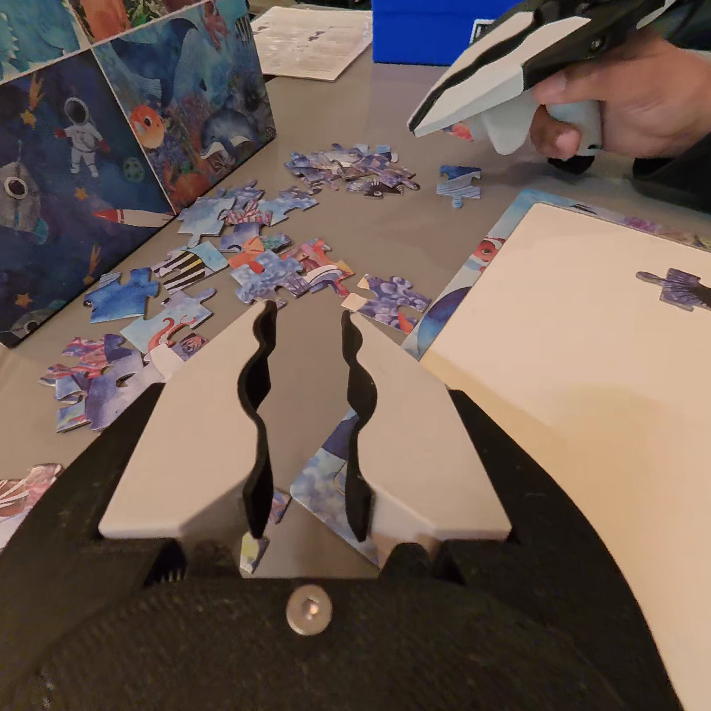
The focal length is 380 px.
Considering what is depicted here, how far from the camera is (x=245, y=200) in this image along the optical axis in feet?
0.995

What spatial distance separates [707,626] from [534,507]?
5.67 inches

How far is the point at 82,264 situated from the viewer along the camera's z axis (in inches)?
9.20

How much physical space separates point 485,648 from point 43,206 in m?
0.282

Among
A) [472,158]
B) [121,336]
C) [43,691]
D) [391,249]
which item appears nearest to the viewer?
[43,691]

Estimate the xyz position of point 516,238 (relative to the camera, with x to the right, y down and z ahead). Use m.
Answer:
(0.112, -0.083, 0.285)

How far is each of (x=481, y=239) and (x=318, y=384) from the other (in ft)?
0.549

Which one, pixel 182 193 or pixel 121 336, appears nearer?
pixel 121 336

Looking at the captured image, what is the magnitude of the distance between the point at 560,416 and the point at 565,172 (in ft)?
0.785

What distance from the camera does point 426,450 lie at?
0.080 m

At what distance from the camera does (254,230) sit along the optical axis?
0.280 m

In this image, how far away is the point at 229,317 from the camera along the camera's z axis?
234 millimetres

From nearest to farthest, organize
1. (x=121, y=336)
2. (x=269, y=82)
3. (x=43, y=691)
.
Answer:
(x=43, y=691) → (x=121, y=336) → (x=269, y=82)

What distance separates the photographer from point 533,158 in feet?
1.152

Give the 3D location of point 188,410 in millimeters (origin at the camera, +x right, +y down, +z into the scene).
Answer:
(-39, 13, 84)

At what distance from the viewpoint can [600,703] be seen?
46 millimetres

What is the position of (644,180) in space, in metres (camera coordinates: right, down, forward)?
(0.223, -0.137, 0.323)

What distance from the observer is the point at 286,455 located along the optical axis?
18.3 cm

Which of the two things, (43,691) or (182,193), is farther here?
(182,193)

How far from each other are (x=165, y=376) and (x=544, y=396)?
20.2cm

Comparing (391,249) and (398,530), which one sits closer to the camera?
(398,530)

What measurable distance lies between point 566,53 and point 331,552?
284 mm

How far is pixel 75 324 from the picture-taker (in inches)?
8.81
